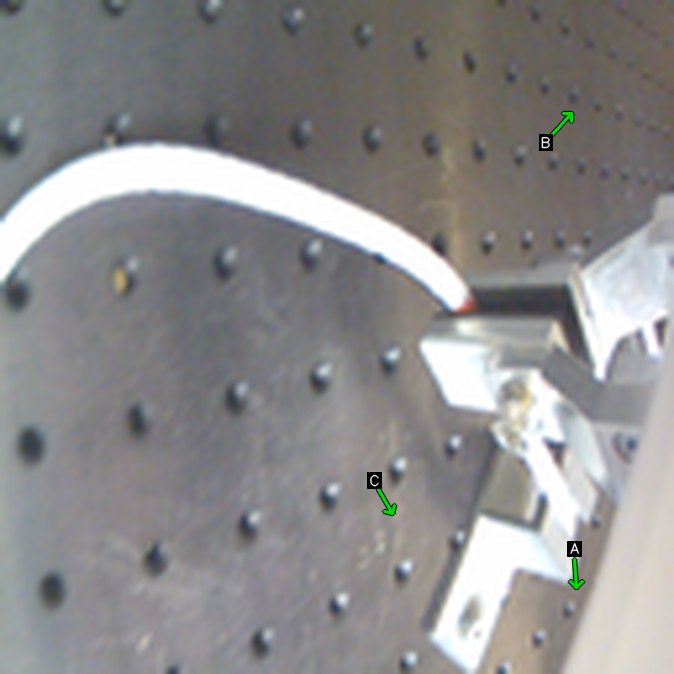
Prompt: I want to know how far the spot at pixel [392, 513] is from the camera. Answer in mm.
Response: 164mm.

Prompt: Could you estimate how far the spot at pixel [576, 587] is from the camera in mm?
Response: 230mm.

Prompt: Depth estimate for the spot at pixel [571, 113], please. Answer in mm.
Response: 229mm.

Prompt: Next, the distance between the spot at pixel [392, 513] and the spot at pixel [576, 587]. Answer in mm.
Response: 123mm.

